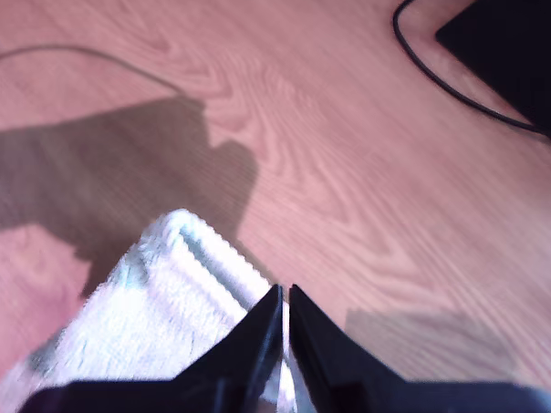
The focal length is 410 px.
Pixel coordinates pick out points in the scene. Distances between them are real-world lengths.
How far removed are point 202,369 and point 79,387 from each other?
0.095 ft

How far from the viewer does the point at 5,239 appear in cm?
27.0

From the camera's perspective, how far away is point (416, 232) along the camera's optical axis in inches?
11.12

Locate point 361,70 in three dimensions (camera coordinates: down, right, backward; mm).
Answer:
(-107, 68, -326)

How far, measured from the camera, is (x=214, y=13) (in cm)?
33.9

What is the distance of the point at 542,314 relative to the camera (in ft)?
0.87

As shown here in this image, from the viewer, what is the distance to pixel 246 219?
281 millimetres

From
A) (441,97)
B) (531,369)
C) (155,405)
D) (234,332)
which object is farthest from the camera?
(441,97)

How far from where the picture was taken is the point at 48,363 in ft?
0.77

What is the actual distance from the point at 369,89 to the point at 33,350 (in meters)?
0.29

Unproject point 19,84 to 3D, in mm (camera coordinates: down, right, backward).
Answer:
(-91, -190, -310)

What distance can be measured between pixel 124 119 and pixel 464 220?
0.25 metres

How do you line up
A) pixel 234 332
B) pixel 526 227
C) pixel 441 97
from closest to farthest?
1. pixel 234 332
2. pixel 526 227
3. pixel 441 97

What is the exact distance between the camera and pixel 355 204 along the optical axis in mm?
288

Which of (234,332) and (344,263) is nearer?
(234,332)

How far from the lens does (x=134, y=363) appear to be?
237 millimetres

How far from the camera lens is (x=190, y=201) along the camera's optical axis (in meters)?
0.28

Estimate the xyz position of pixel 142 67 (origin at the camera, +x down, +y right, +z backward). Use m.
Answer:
(-0.107, -0.101, -0.319)

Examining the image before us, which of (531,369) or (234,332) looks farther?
(531,369)

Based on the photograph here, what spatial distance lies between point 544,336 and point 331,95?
0.22 metres

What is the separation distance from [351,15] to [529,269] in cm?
23.7

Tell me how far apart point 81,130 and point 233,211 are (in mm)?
126

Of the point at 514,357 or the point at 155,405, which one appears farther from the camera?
the point at 514,357
